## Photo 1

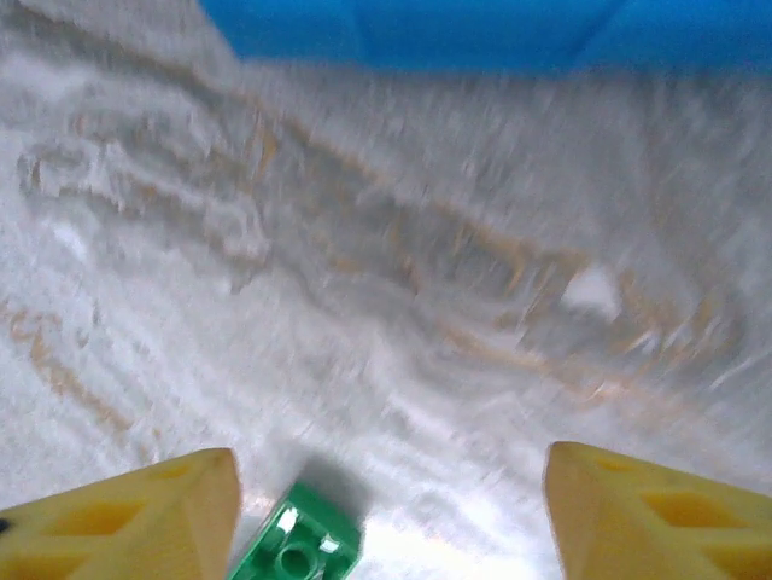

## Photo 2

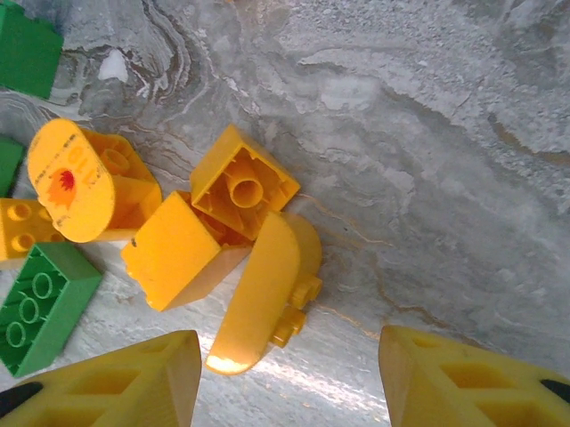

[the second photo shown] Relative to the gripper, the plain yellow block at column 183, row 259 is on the left.
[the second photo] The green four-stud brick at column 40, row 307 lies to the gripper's left.
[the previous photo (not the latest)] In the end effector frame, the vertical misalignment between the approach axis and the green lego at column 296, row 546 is 7.1 cm down.
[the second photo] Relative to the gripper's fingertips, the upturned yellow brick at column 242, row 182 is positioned 1.9 cm to the left, 2.2 cm up and 6.5 cm forward.
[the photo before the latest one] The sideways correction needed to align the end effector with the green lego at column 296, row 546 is 3.1 cm to the left.
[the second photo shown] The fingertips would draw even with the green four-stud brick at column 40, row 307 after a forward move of 6.6 cm.
